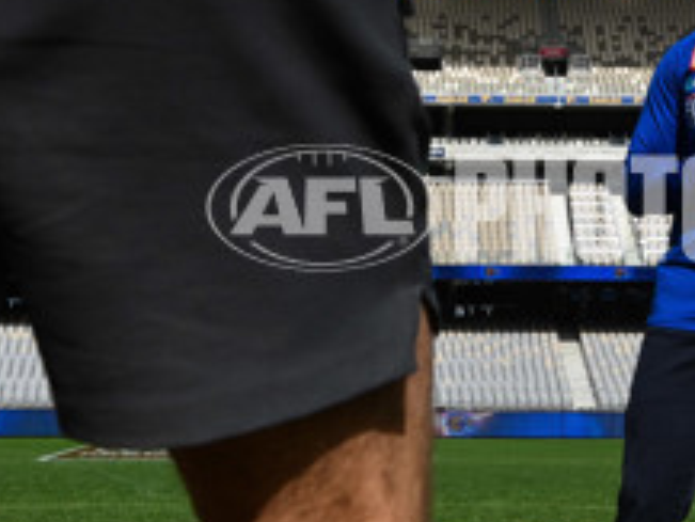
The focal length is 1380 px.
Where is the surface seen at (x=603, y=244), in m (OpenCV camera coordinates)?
(6.71, -0.41, 35.76)

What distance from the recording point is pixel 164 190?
3.48 feet

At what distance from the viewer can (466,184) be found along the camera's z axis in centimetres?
3832

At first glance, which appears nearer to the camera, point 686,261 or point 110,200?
point 110,200

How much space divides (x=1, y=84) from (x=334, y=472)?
385mm

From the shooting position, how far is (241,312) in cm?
107

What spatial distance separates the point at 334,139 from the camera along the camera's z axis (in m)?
1.10

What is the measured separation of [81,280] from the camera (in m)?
1.08

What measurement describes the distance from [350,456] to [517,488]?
12860 mm

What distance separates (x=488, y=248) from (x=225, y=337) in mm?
35130

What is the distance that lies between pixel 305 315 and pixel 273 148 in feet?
0.43

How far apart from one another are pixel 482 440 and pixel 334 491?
2842cm

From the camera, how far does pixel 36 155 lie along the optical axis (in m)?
1.06

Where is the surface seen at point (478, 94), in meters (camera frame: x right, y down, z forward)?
(3.71, -4.71, 38.80)

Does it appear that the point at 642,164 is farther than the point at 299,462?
Yes

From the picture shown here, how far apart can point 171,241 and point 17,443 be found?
1079 inches

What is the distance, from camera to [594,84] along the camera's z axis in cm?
3916

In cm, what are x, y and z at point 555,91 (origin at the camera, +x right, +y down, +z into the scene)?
(591, -483, 3883)

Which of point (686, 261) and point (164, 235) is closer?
point (164, 235)

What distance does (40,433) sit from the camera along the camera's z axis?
103 ft

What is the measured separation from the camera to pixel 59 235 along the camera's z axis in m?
1.07
